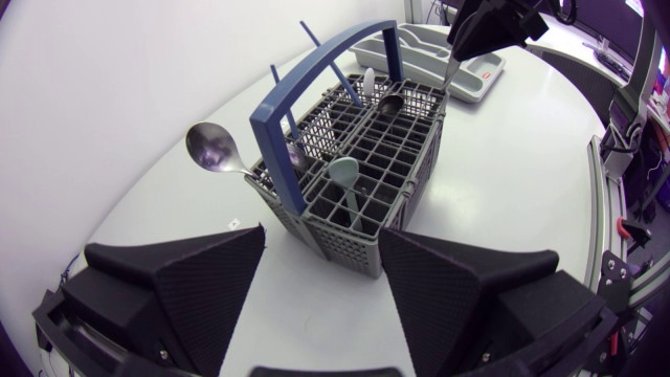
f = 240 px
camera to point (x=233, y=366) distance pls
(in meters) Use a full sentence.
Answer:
Point (x=233, y=366) lies at roughly 0.201 meters from the camera.
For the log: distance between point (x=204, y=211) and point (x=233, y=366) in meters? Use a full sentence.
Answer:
The vector from point (x=204, y=211) to point (x=233, y=366) has a length of 0.262 meters.
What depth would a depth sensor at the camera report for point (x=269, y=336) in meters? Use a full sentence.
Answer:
Point (x=269, y=336) lies at roughly 0.225 meters from the camera.
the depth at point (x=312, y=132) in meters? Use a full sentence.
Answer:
Measured from the camera, point (x=312, y=132) is 0.256 meters away.
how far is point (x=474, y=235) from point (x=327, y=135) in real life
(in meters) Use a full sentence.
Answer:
The Euclidean distance from point (x=327, y=135) to point (x=474, y=235) measures 0.222 meters.
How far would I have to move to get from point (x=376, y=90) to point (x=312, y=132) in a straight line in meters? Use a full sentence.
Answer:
The distance of point (x=376, y=90) from point (x=312, y=132) is about 0.101 meters.
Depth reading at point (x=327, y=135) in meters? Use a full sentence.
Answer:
The range from the camera to point (x=327, y=135) is 0.248 meters.
